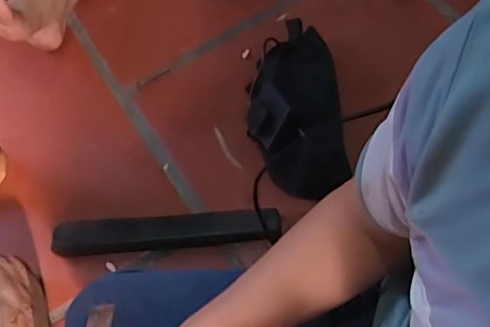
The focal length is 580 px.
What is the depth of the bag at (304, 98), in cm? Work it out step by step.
Endpoints: (288, 20), (315, 202)
Actual size ≈ 26.1 cm
Size in the image = √((315 - 288)² + (202 - 20)²) = 184 px
Distance = focal length × actual size / size in the image = 580 × 26.1 / 184 = 82.3 cm
